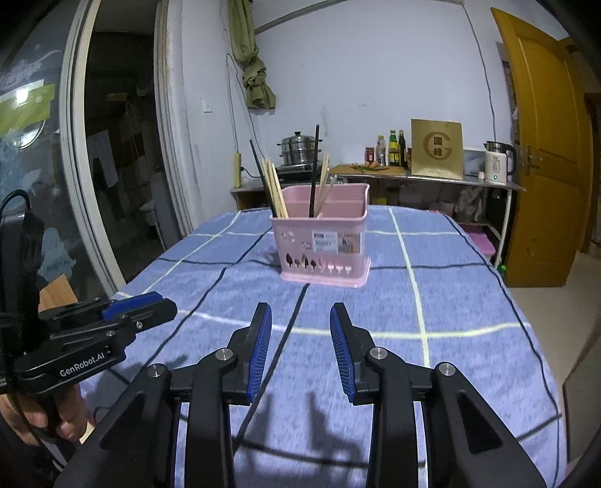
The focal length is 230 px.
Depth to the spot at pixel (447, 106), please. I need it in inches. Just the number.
43.8

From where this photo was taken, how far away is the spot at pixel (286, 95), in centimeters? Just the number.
150.5

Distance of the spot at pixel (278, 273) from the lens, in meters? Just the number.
0.408

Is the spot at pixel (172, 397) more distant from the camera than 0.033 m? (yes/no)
yes

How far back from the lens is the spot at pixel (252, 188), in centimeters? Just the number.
141.8

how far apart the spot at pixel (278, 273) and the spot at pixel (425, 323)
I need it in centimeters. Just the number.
25.7

